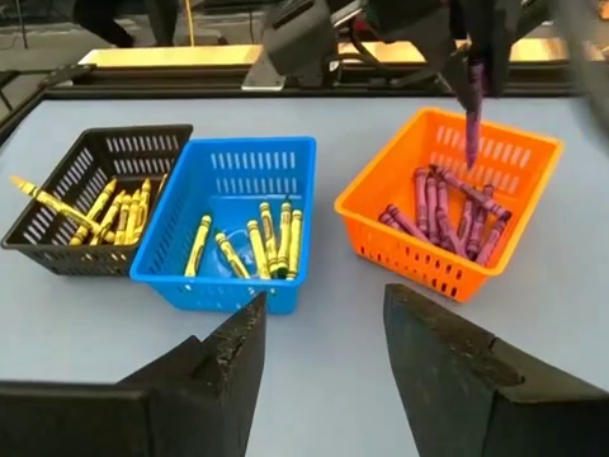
> Looking at this photo, what's the depth of the orange tray near (x=528, y=151) (inches)? Just the number.
13.2
> From this vantage point, how far off is the blue tray near (x=248, y=160) (inches)? Just the number.
14.1
> In terms of distance to the camera, which is greater: the spot at (x=359, y=52) or the spot at (x=95, y=345)?
spot at (x=359, y=52)
> How far is the spot at (x=197, y=269) from me, looking through this camera (inches)? Just the number.
12.7
